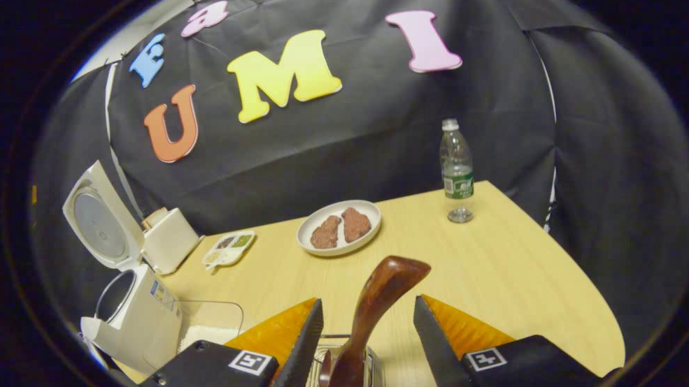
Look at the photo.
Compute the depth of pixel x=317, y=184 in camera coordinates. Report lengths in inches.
27 inches
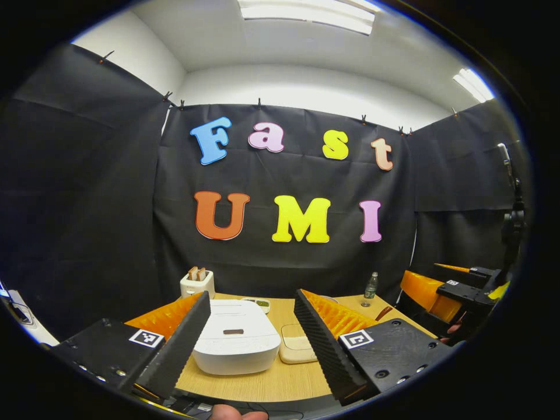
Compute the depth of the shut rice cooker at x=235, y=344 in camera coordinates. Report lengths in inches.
12 inches
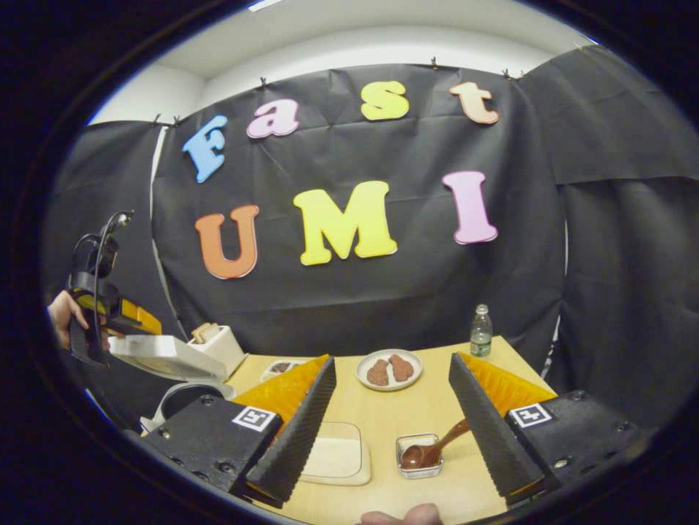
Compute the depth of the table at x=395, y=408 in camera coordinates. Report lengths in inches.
18 inches
